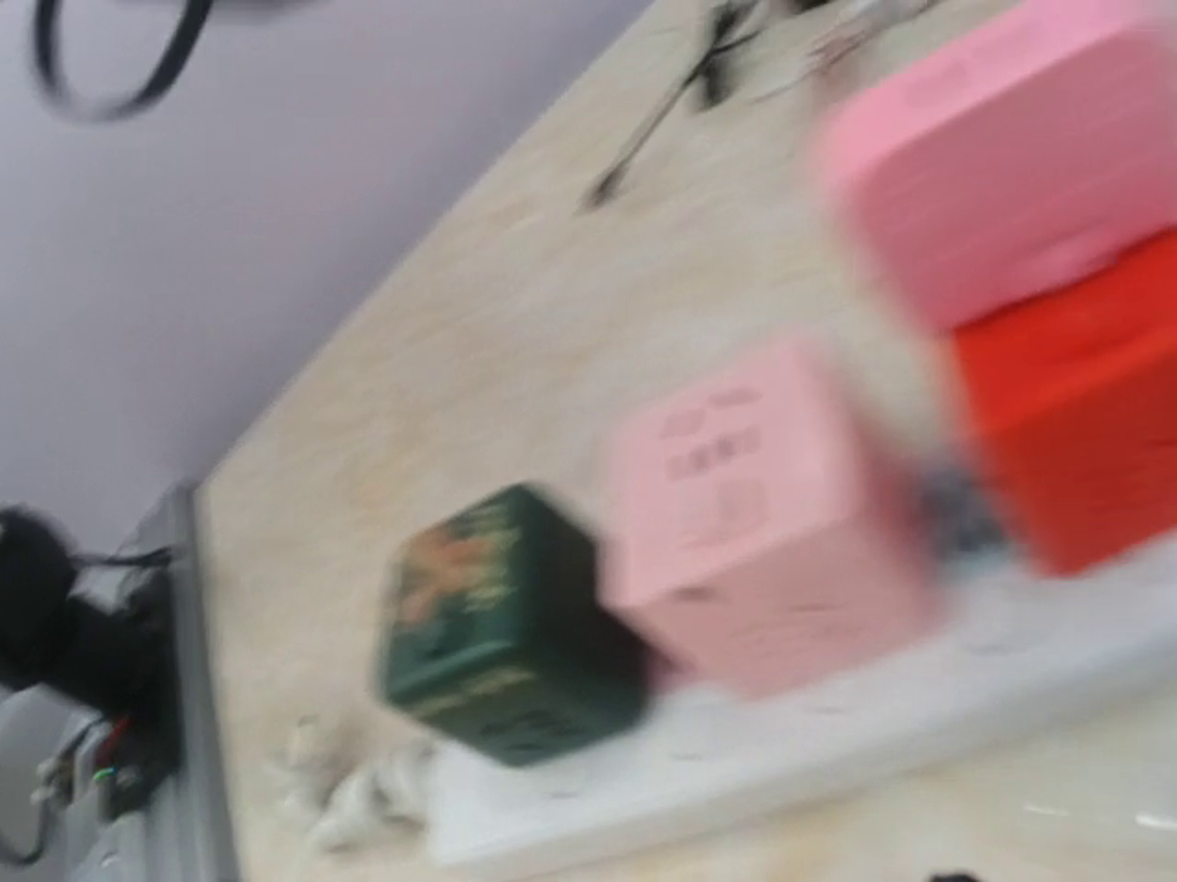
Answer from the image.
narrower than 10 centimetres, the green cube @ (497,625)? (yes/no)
Yes.
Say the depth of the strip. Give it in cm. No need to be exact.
23
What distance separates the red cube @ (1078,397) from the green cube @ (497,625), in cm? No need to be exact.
14
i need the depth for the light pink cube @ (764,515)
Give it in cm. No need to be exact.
19
